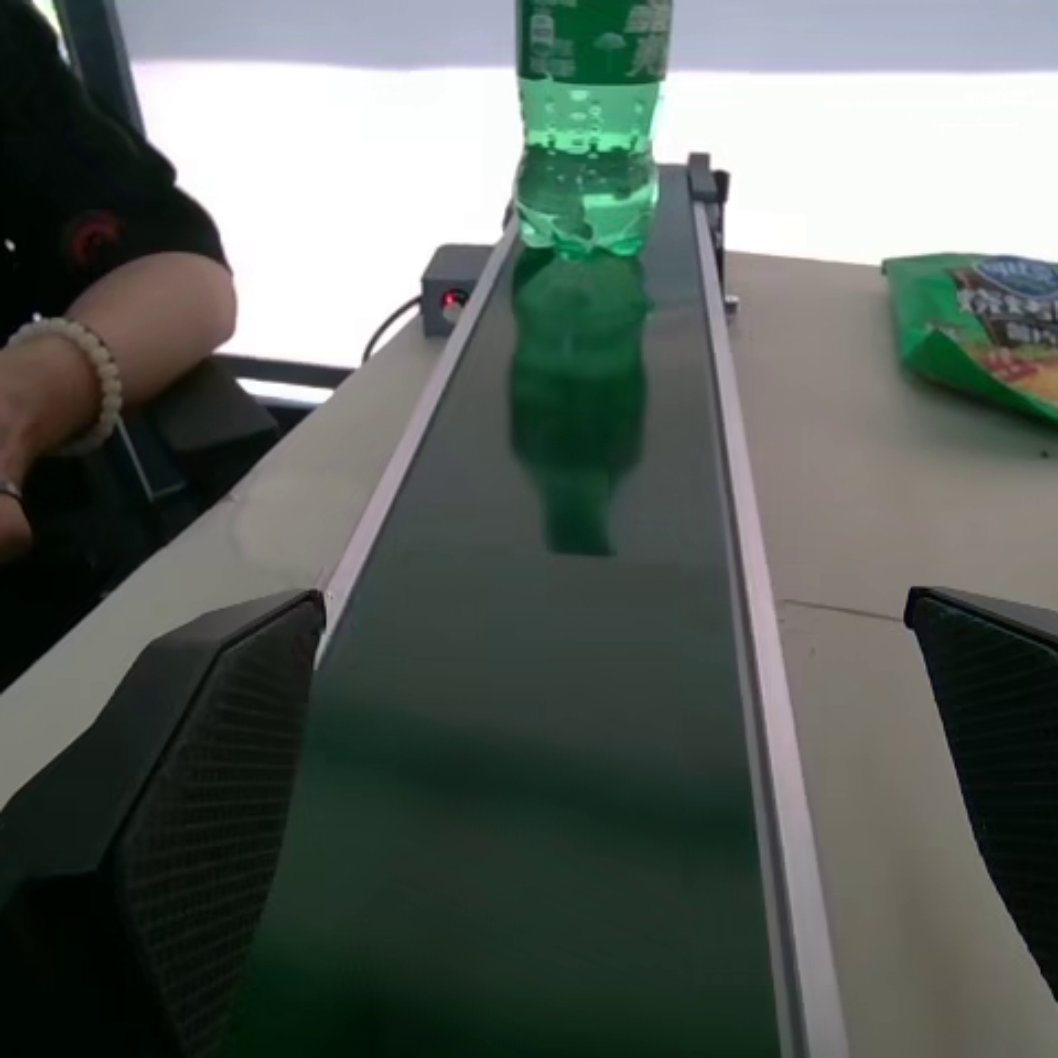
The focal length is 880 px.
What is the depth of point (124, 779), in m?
0.062
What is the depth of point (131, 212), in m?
0.612
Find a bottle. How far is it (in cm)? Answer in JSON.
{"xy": [594, 56], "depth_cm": 31.1}
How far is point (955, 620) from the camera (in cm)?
9.3
